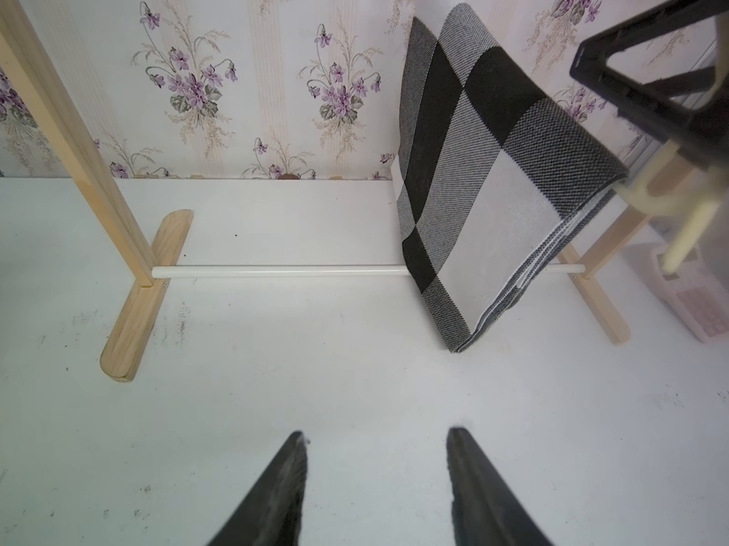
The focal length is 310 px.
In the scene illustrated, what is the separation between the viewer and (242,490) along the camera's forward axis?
0.262 meters

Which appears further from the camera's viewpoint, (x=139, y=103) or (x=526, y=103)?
(x=139, y=103)

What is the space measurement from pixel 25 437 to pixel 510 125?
0.458 m

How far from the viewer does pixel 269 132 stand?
0.504m

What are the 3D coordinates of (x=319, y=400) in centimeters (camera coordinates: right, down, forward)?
(-4.4, 11.8, 30.8)

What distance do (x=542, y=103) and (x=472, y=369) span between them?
0.255 m

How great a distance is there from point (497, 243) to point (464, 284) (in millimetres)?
59

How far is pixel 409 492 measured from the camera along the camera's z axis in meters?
0.269

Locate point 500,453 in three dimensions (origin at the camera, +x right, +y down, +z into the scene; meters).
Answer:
(0.133, 0.166, 0.294)

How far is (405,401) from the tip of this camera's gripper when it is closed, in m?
0.235

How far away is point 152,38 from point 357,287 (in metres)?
0.396

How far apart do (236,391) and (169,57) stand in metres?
0.415

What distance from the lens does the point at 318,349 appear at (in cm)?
34.4

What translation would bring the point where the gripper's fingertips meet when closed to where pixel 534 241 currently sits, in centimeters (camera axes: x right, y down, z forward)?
(11.5, -7.0, 11.4)

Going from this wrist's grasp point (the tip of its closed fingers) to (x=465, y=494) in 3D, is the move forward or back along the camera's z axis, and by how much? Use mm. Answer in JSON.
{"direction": "back", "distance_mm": 19}

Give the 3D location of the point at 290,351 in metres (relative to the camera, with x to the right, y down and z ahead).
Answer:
(-0.080, 0.079, 0.340)

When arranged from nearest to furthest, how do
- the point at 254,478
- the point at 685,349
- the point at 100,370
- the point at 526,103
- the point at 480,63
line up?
the point at 526,103 < the point at 480,63 < the point at 254,478 < the point at 100,370 < the point at 685,349

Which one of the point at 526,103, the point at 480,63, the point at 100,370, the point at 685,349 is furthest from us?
the point at 685,349

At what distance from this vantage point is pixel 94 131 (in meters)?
0.465

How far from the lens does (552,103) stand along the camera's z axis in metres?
0.201

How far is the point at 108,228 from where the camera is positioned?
0.298 metres

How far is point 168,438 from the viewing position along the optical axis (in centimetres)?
28.1

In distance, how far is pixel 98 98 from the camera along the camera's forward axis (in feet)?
1.436

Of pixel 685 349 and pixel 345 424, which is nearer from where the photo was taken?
pixel 345 424

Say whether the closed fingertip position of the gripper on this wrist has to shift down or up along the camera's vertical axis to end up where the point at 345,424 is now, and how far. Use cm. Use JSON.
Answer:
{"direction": "down", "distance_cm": 8.6}

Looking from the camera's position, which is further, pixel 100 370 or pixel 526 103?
pixel 100 370

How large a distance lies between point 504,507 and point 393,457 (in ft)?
0.815
